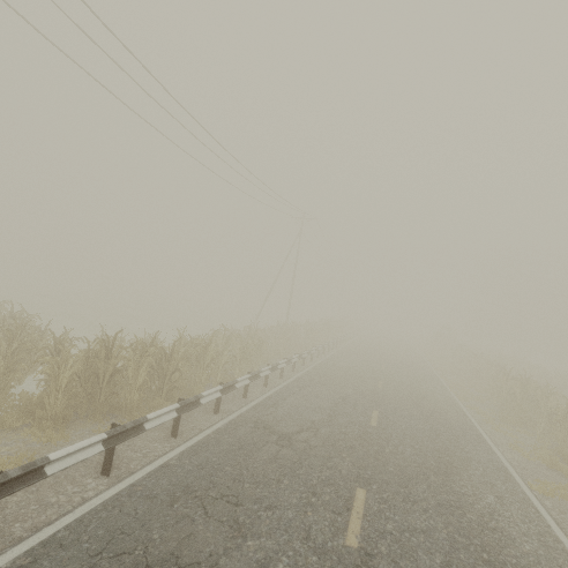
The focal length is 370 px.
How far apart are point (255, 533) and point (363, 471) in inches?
125

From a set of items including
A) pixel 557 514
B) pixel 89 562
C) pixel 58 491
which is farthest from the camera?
pixel 557 514

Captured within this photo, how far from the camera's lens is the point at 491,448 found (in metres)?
10.8

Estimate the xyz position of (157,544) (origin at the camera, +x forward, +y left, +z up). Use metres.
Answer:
(4.80, 1.55, -3.25)

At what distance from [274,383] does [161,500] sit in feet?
30.6

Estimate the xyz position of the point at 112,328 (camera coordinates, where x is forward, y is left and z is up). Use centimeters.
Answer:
(2681, 1188, -312)

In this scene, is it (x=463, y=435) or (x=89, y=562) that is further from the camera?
(x=463, y=435)

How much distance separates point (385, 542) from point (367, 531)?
0.94ft

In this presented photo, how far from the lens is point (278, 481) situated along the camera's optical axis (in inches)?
264

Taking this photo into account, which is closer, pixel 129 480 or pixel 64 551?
pixel 64 551

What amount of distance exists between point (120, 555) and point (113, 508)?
3.43 ft

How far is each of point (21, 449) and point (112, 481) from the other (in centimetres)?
206

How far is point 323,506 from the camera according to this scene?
6.11 metres

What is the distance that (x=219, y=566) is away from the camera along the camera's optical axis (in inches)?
178

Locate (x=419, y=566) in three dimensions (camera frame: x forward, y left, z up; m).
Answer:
(4.99, -1.86, -3.84)

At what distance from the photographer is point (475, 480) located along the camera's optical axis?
8.15 meters

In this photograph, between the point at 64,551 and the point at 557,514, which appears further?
the point at 557,514

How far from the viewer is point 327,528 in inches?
218

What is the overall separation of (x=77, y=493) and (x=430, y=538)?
546 cm

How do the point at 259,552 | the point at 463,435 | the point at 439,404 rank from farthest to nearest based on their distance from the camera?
the point at 439,404 > the point at 463,435 > the point at 259,552
